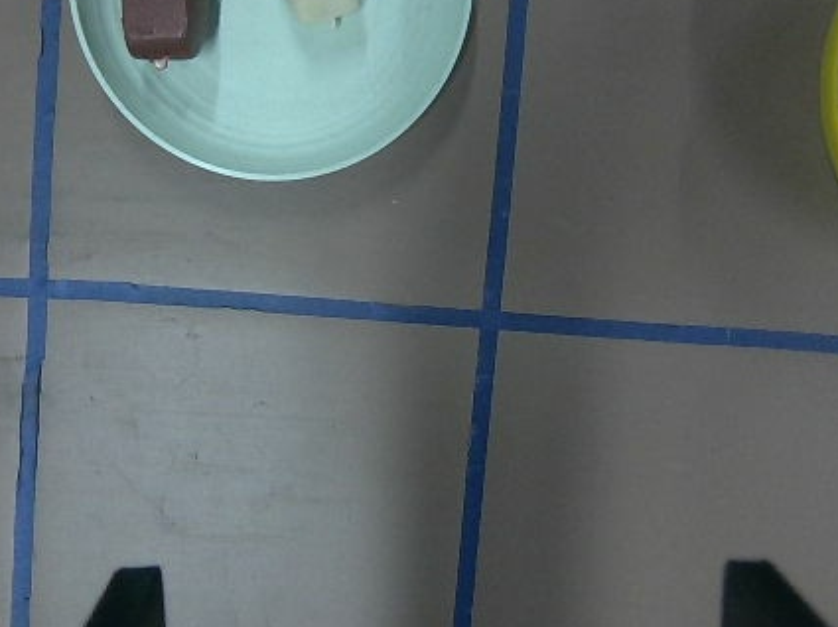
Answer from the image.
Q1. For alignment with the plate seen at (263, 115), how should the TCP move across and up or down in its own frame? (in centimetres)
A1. left by 6.6 cm and up by 9.8 cm

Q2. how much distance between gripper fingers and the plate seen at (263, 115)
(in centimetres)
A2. 34.8 cm

